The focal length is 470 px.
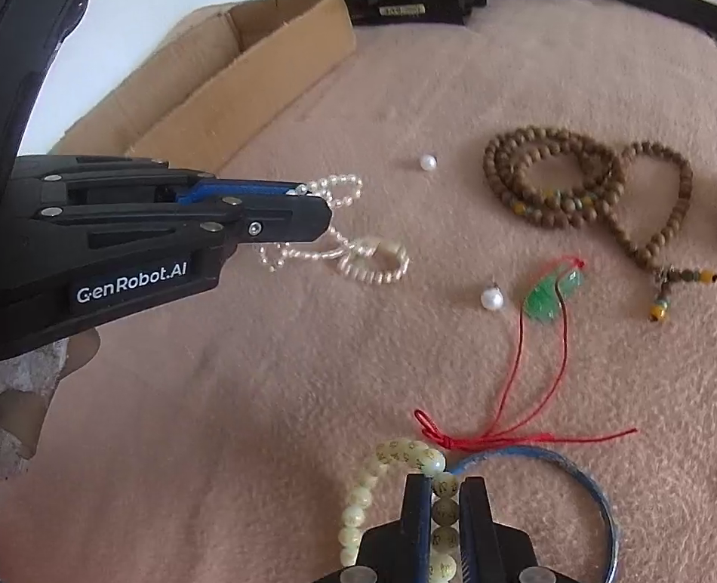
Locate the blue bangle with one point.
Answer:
(611, 529)

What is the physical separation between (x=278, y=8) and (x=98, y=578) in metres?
0.46

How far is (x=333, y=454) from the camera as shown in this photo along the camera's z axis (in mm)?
167

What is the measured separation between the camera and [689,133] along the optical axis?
217 mm

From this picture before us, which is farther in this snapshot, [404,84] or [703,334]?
[404,84]

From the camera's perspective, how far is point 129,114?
0.38m

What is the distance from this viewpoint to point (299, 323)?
0.684ft

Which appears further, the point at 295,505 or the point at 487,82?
the point at 487,82

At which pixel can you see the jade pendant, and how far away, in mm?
(550, 294), 179 mm

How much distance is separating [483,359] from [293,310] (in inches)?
3.56

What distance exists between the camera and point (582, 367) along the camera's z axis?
15.8 cm

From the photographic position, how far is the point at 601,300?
171mm

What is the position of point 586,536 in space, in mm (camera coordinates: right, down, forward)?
(73, 79, 122)

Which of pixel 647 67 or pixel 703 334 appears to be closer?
pixel 703 334

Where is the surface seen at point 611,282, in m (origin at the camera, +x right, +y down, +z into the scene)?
(0.105, -0.006, 0.175)

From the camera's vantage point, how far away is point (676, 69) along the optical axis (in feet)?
0.87

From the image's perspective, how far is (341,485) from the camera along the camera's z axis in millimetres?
159

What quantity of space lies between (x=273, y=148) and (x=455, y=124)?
122 mm

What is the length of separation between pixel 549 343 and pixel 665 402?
5.1 centimetres

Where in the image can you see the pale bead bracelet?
[358,506]
